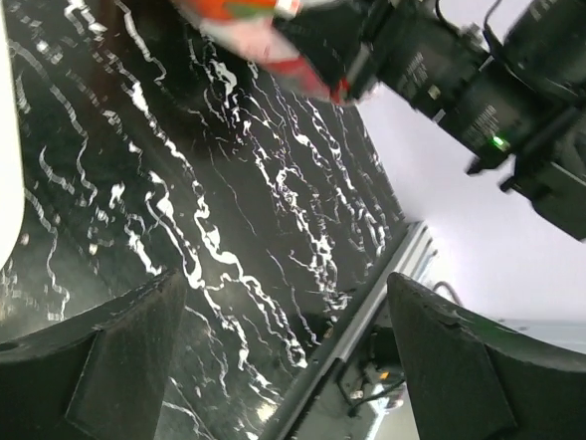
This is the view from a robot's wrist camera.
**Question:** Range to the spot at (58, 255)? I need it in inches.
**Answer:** I'd estimate 11.9 inches.

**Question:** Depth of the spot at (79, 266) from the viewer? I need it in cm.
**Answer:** It's 31.1 centimetres away.

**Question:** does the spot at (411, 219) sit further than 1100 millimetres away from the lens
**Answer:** No.

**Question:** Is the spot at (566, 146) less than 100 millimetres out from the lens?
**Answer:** No.

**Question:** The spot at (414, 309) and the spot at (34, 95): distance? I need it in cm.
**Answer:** The distance is about 33.7 centimetres.

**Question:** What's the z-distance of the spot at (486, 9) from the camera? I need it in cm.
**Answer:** That's 56.3 centimetres.

